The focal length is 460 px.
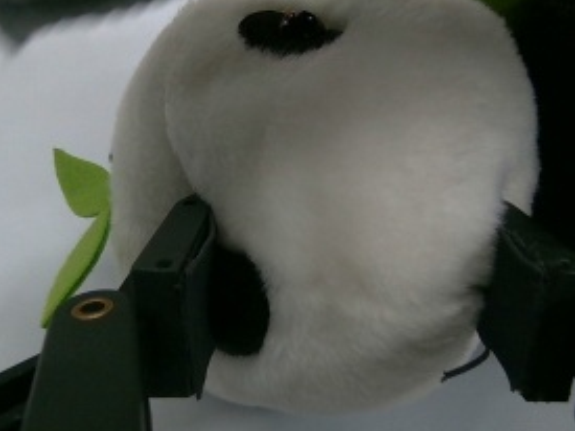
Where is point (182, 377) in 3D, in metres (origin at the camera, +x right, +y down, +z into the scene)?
(-0.016, 0.025, 0.073)

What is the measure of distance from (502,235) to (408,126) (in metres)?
0.028

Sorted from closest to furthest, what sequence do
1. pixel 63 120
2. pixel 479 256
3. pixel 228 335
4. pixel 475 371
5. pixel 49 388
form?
pixel 49 388
pixel 479 256
pixel 228 335
pixel 475 371
pixel 63 120

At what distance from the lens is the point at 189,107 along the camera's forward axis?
101 mm

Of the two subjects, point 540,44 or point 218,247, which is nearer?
point 218,247

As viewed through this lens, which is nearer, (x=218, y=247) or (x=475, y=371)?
(x=218, y=247)

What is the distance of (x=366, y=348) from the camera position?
9.3 centimetres

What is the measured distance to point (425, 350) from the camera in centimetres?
9.3

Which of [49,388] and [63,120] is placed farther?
[63,120]

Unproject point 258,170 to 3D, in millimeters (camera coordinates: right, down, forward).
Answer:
(-6, -10, 98)

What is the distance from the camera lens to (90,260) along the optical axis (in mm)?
164

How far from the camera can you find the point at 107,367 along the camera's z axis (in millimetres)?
56

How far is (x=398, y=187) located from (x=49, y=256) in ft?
0.457

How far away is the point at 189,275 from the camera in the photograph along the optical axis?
71mm

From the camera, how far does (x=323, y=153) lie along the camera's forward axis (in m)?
0.093

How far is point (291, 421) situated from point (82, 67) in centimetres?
20.5

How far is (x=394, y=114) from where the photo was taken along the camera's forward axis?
0.090 m

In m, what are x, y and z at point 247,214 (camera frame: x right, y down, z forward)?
(-0.008, 0.000, 0.095)

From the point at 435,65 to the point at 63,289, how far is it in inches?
5.42

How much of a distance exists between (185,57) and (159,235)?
0.149 ft

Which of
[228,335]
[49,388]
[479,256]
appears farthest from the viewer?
[228,335]

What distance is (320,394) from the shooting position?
99 mm
